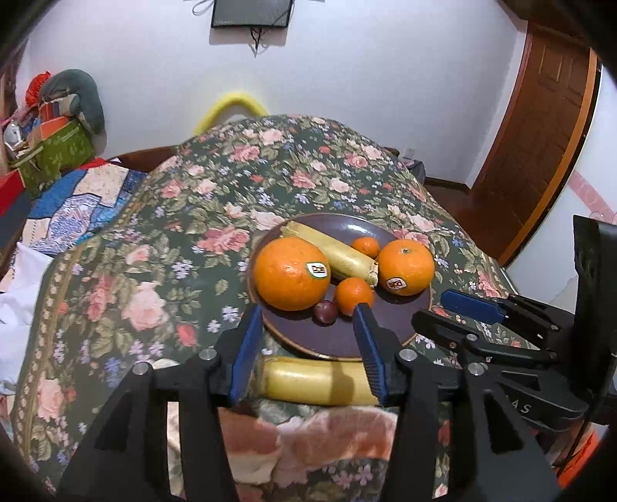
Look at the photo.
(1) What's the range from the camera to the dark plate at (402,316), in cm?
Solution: Somewhere near 21.8 cm.
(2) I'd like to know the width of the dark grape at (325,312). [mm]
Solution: About 21 mm.
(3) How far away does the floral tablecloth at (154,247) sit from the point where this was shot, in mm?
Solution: Depth: 220 mm.
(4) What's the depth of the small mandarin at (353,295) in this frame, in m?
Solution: About 0.202 m from the camera.
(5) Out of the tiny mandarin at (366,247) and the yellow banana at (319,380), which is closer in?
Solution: The yellow banana sits closer.
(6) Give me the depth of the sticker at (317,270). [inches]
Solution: It's 7.5 in away.
